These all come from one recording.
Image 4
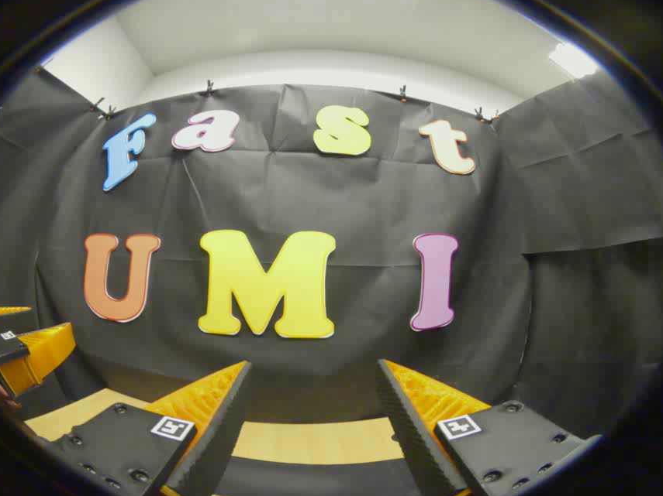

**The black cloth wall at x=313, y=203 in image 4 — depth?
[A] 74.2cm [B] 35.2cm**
[A]

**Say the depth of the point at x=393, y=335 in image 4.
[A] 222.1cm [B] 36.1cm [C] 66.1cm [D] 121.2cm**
[C]

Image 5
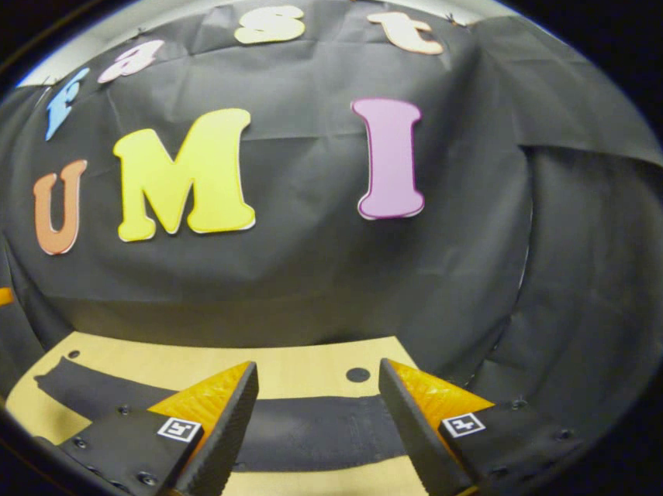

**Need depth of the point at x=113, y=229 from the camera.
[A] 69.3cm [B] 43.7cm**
[B]

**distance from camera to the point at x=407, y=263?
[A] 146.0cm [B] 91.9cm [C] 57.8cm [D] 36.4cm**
[C]

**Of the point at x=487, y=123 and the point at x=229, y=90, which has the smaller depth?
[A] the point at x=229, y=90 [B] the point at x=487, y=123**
[A]

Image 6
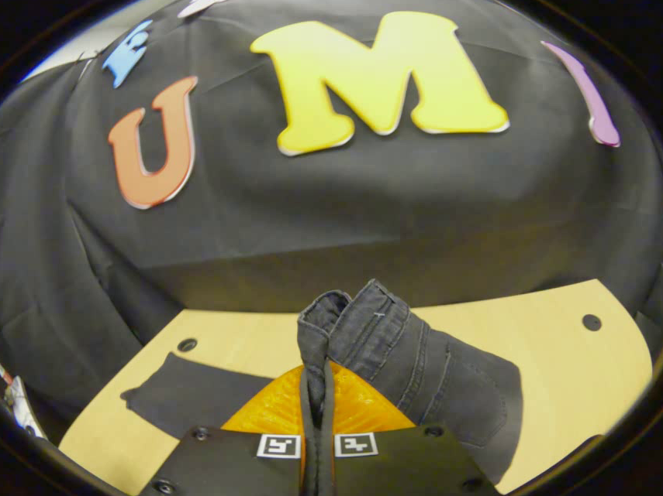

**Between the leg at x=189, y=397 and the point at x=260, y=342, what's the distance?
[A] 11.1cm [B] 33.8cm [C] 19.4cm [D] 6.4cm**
[C]

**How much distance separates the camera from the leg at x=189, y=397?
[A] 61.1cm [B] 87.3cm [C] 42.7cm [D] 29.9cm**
[D]

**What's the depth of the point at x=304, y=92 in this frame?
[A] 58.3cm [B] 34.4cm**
[B]

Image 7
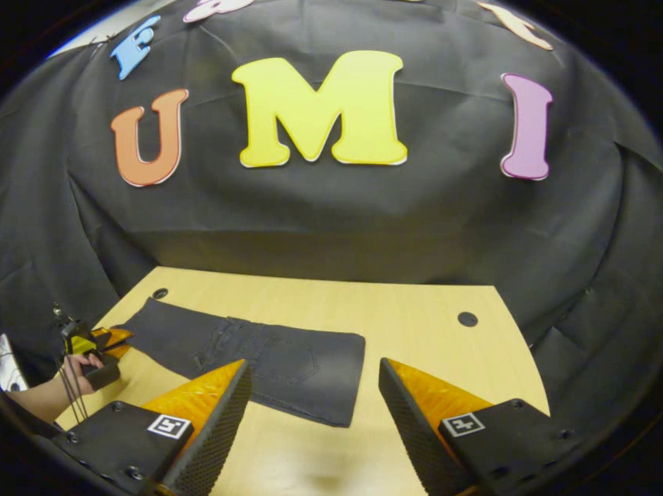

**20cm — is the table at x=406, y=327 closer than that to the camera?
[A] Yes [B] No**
[B]

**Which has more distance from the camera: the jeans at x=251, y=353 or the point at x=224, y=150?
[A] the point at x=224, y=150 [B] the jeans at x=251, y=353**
[A]

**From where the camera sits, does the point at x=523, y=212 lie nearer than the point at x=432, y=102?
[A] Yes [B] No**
[B]

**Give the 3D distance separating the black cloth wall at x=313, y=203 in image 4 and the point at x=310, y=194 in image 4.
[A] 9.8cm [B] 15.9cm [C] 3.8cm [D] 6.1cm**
[C]

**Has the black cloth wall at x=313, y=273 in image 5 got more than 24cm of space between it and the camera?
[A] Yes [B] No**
[A]

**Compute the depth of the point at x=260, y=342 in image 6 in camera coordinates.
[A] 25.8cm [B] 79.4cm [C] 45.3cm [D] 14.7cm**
[C]

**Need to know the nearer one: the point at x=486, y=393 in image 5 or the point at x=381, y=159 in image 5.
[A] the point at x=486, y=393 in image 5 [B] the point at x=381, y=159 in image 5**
[B]

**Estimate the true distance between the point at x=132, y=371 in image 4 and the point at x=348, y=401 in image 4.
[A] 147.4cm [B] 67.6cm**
[B]

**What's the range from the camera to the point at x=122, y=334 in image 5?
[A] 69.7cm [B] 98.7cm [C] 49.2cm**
[C]

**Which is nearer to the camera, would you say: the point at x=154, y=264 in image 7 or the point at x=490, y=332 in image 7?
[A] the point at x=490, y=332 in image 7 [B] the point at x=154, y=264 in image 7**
[A]

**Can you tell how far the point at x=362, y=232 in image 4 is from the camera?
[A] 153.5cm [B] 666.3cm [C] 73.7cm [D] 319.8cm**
[C]

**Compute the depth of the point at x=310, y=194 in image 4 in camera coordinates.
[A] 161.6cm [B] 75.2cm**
[B]

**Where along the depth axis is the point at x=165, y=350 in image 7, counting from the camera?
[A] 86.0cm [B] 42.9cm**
[B]

